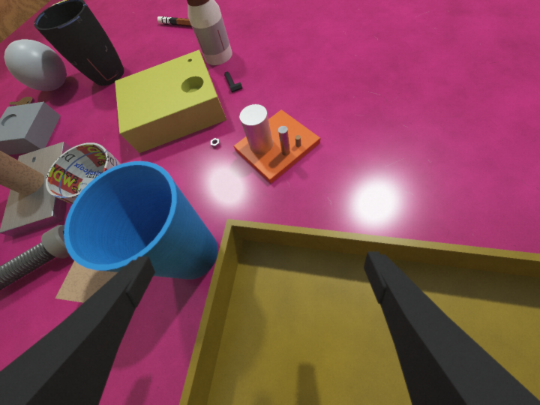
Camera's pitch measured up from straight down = 27 degrees
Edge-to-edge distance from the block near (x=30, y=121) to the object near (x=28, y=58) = 37 millimetres
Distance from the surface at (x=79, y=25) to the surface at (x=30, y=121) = 138 millimetres
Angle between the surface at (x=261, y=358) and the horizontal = 0 degrees
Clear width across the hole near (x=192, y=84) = 28 millimetres
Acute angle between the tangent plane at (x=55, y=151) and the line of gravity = 90 degrees
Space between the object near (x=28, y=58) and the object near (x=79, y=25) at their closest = 24 millimetres
